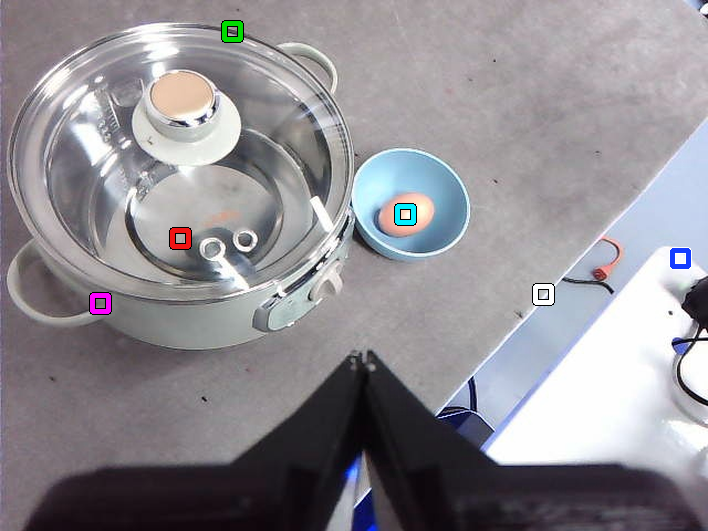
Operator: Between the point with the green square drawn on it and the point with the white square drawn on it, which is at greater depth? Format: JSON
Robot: {"result": "point with the white square drawn on it"}
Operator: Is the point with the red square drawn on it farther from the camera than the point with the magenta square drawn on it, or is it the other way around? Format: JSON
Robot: {"result": "point with the red square drawn on it"}
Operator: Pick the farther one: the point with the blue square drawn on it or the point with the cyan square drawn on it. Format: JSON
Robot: {"result": "point with the blue square drawn on it"}
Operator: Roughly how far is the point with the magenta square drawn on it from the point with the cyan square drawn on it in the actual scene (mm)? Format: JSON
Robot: {"result_mm": 280}
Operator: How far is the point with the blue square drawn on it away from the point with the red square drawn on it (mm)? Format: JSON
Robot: {"result_mm": 577}
